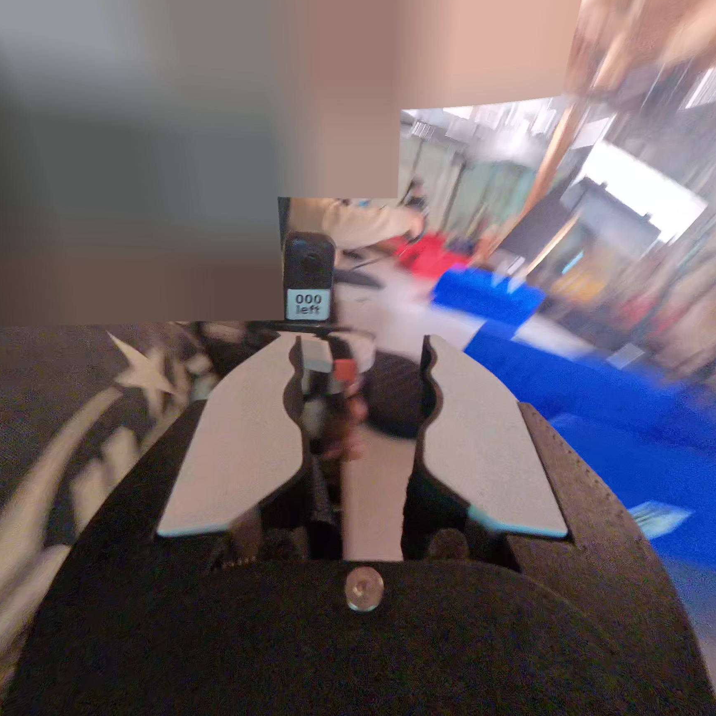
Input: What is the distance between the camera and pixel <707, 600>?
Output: Approximately 267 mm.
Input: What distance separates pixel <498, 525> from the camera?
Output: The depth is 62 mm.
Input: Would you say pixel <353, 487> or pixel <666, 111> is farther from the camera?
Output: That's pixel <666, 111>.
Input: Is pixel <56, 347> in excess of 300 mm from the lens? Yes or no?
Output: No.
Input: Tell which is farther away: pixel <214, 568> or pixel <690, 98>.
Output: The farther one is pixel <690, 98>.
